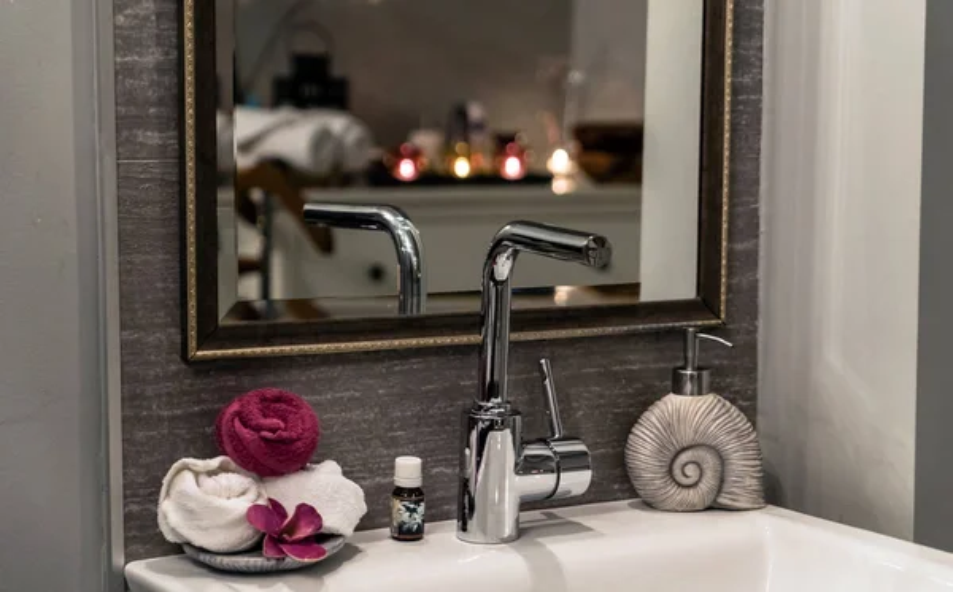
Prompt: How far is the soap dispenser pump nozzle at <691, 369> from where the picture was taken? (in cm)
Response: Around 189.6 centimetres.

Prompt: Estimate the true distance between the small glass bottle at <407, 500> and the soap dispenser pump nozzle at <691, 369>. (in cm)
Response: Around 29.2 centimetres.

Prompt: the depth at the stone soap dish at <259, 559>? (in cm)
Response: Around 166.3 centimetres.

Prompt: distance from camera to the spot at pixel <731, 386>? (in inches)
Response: Around 78.2 inches.

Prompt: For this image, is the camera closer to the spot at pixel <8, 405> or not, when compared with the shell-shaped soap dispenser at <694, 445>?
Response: Yes.

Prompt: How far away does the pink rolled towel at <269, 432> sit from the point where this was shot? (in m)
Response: Around 1.689 metres.

